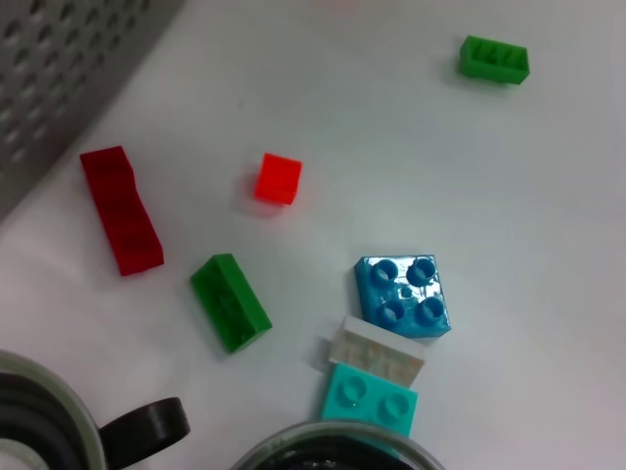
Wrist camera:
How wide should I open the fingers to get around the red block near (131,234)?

0.015 metres.

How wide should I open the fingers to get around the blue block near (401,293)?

0.033 metres.

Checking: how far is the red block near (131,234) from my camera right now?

0.213 metres.

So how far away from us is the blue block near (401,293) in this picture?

0.230 metres.

